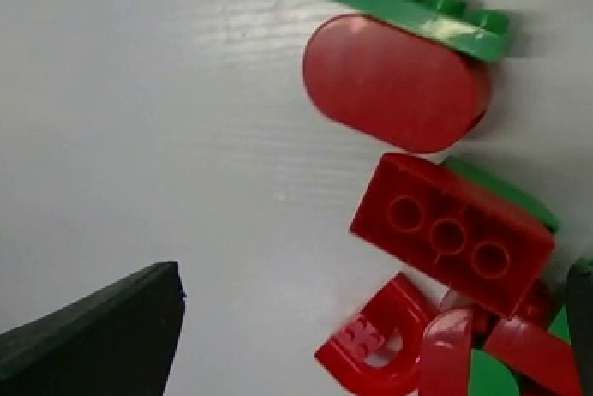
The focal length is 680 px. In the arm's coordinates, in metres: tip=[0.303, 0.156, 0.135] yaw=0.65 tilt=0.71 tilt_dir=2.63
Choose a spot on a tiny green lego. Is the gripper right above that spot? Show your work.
Tiny green lego: pixel (400, 2)
Going straight down, the gripper lands at: (460, 202)
Offset right in the picture ≈ -0.023 m
Offset up in the picture ≈ 0.064 m
Picture right, in the arm's axes = (cos(yaw), sin(yaw)) = (cos(0.65), sin(0.65)) = (0.796, 0.605)
Picture up, in the arm's axes = (-sin(yaw), cos(yaw)) = (-0.605, 0.796)
Move = offset right × picture right + offset up × picture up = -0.023 × (0.796, 0.605) + 0.064 × (-0.605, 0.796) = (-0.057, 0.037) m
New position = tip + move = (0.303, 0.156) + (-0.057, 0.037) = (0.246, 0.193) m
Length of the move = √((-0.057)² + 0.037²) = 0.068 m
Lined up (within 0.02 m)? 0.068 ≥ 0.02, so no
